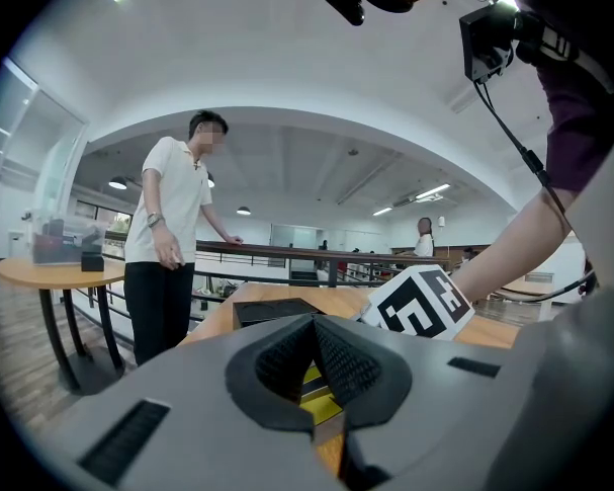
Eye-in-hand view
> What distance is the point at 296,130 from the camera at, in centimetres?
284.6
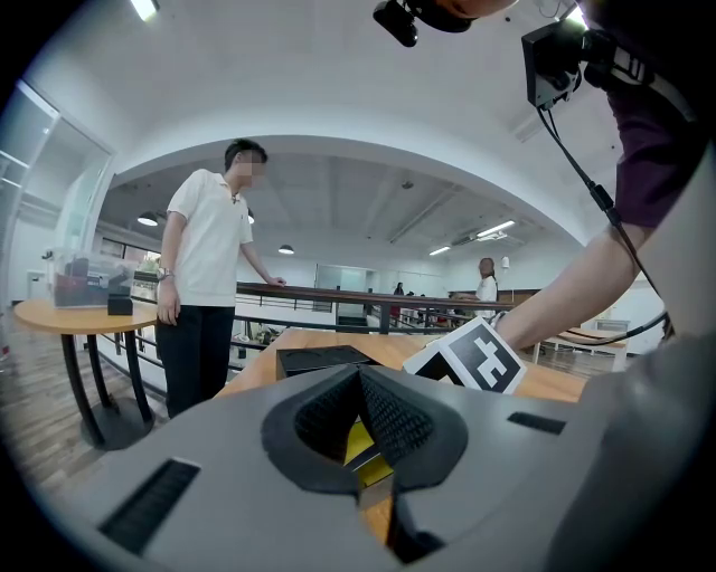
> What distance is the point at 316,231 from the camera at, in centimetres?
600.5
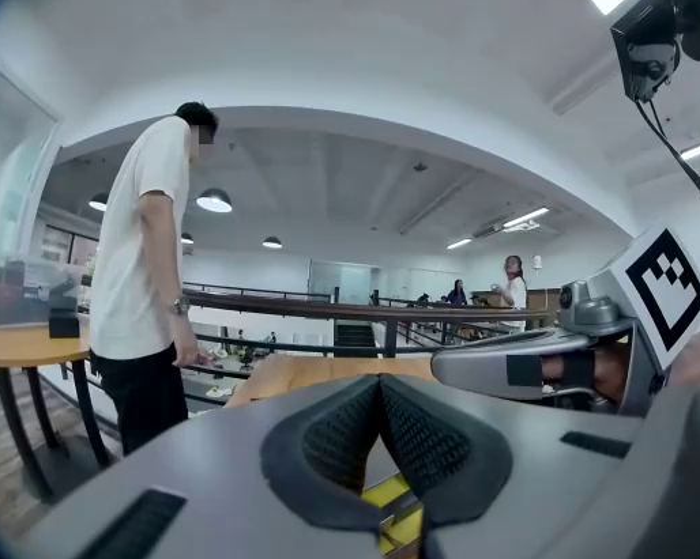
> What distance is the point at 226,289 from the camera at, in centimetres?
597.3
